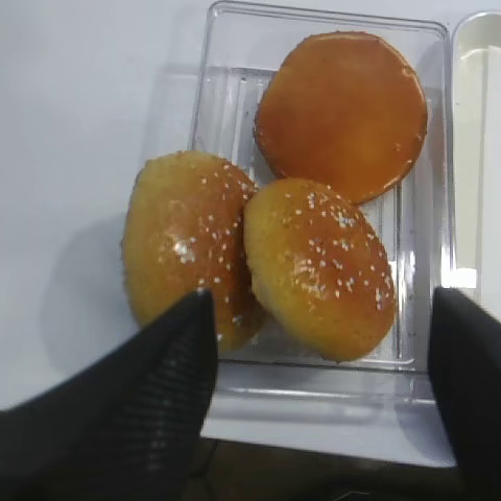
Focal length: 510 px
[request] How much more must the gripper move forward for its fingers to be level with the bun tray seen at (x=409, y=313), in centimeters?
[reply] approx. 13.9 centimeters
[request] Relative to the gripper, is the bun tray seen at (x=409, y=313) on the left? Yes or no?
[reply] no
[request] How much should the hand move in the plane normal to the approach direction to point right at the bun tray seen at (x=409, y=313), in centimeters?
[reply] right by 5.0 centimeters; down by 7.6 centimeters
